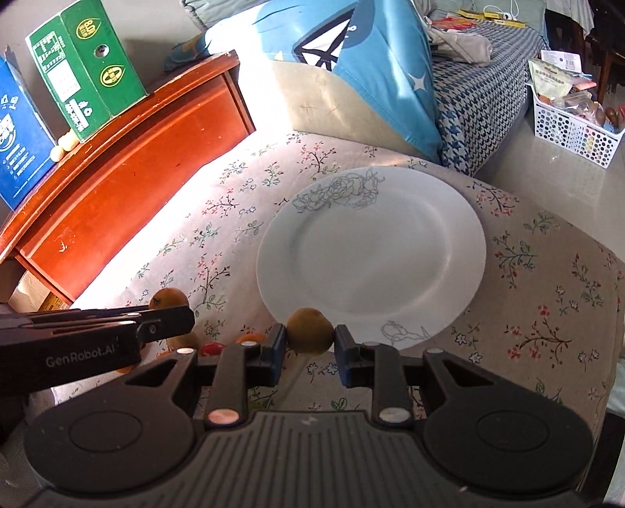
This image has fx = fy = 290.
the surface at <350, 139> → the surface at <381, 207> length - 0.14 meters
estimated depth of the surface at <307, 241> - 0.28 meters
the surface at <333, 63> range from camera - 0.28 meters
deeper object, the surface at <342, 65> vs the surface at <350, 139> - the surface at <350, 139>
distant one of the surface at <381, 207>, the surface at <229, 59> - the surface at <229, 59>
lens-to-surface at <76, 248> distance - 0.34 meters
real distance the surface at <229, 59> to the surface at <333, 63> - 0.21 meters
